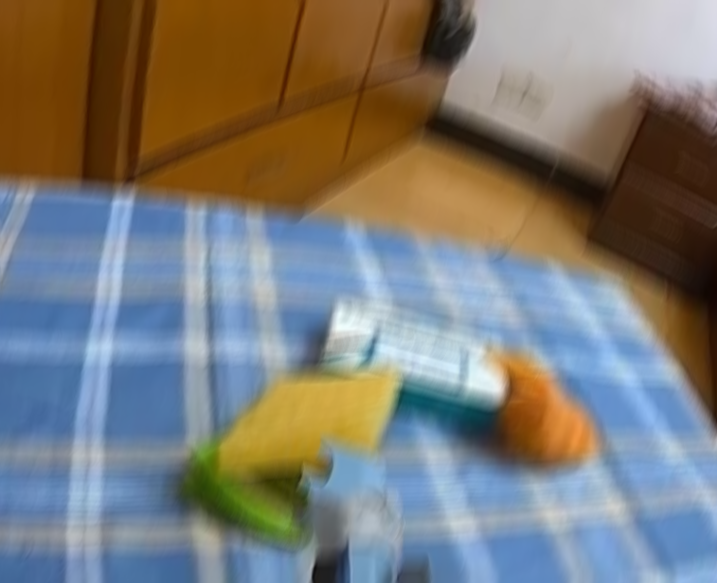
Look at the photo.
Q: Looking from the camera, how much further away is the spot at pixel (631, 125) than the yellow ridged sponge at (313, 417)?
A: roughly 162.3 centimeters
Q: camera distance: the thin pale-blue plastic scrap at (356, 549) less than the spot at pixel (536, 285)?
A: yes
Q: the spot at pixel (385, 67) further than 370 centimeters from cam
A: no
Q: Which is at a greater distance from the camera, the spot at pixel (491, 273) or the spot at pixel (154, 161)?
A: the spot at pixel (154, 161)
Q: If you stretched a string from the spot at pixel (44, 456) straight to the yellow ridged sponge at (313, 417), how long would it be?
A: roughly 11.0 centimeters
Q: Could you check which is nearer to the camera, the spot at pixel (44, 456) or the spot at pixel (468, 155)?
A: the spot at pixel (44, 456)
